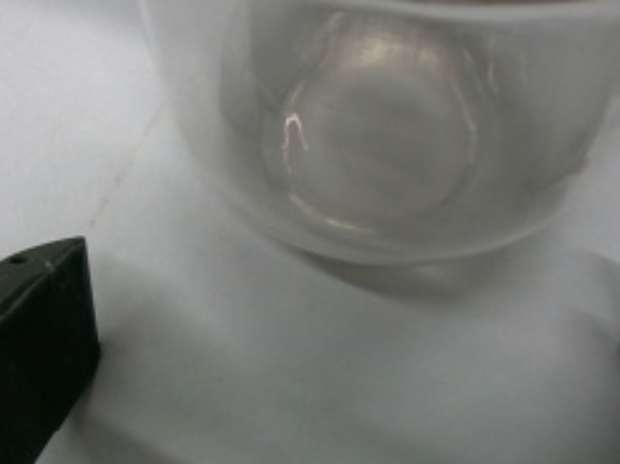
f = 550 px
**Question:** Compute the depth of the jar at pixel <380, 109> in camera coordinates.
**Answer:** It's about 0.109 m away.

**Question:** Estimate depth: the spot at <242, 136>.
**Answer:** About 0.111 m.

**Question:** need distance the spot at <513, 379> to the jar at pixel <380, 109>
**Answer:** approx 0.057 m

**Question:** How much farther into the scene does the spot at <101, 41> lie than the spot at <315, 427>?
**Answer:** Roughly 0.037 m farther from the camera.

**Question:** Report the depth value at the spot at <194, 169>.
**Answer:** Its depth is about 0.112 m.

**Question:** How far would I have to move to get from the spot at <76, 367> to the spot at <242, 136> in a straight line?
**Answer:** About 0.055 m apart.

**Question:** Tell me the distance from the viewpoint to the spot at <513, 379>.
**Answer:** I'd estimate 0.095 m.

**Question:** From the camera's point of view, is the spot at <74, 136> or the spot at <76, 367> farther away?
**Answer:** The spot at <74, 136> is further away.

